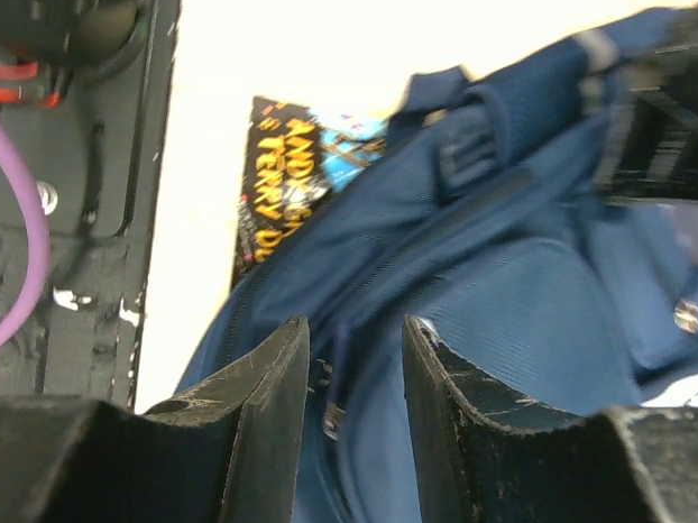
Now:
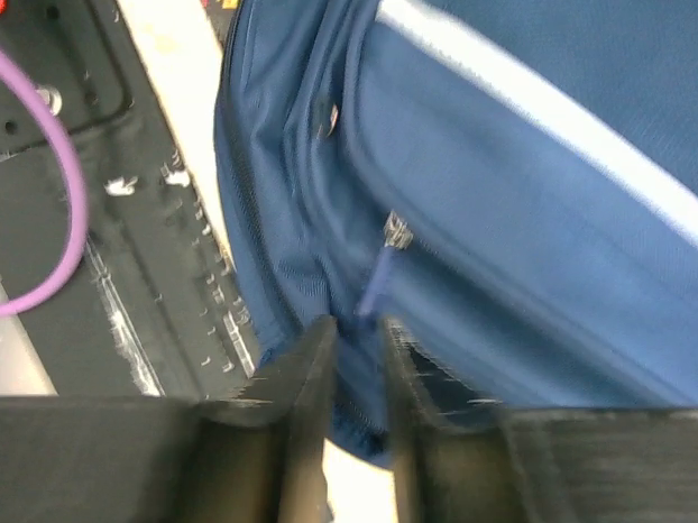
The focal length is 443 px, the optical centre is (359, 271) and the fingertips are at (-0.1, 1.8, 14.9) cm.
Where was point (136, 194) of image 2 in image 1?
[78, 312]
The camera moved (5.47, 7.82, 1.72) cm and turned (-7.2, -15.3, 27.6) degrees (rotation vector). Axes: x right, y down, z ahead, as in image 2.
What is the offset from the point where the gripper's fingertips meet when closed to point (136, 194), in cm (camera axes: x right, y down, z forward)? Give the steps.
Match in image 1: (78, 312)
Lens distortion: small
Without the rotation = (78, 312) rotated by (7.2, 15.3, -27.6) degrees = (253, 340)
Shift in y = 340 - 194 = 146 px
Pixels from centre = 340 - 271 = 69 px
Depth = (focal length * move down - pixels from centre * move ahead) / shift = (443 * 7.82 - 69 * 1.72) / 146 = (3464.26 - 118.68) / 146 = 3345.58 / 146 = 22.9 cm
Right of the camera = (x - centre x) * depth / focal length = (136 - 359) * 22.9 / 443 = -11.5 cm
Down from the camera = (y - centre y) * depth / focal length = (194 - 271) * 22.9 / 443 = -4.0 cm
Offset = (right, down, depth) - fingertips = (-11.5, -4.0, 22.9) - (-0.1, 1.8, 14.9) = (-11.4, -5.8, 8.0) cm
Would closing now pinch that exact spot? no
